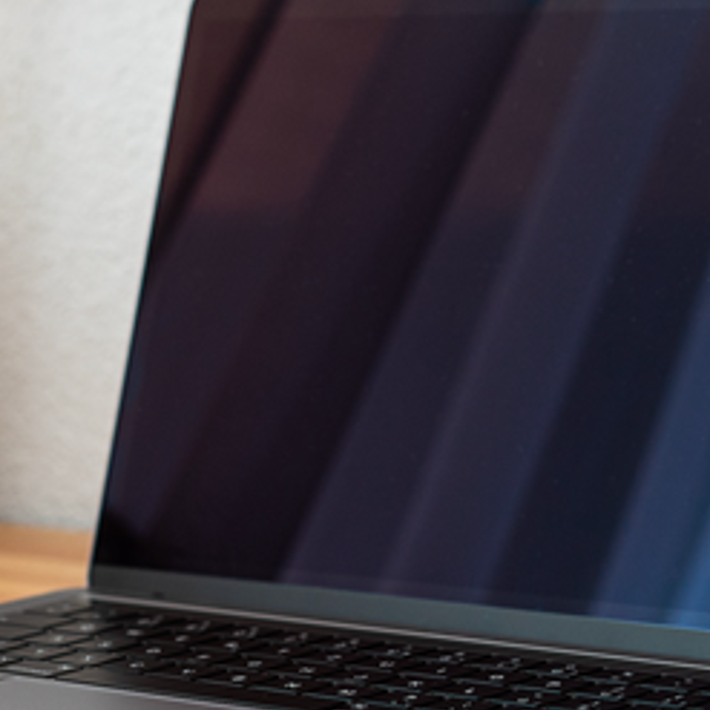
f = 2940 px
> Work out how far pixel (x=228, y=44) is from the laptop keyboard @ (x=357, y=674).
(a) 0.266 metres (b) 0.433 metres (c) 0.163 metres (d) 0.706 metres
(a)
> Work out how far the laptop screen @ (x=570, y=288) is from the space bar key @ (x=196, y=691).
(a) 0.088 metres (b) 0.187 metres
(b)
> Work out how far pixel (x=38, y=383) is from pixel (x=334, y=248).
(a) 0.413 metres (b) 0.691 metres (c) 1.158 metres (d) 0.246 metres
(d)
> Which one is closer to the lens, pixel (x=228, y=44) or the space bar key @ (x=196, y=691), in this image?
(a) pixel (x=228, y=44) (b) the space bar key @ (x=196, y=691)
(b)
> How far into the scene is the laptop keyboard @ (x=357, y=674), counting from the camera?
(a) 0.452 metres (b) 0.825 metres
(b)
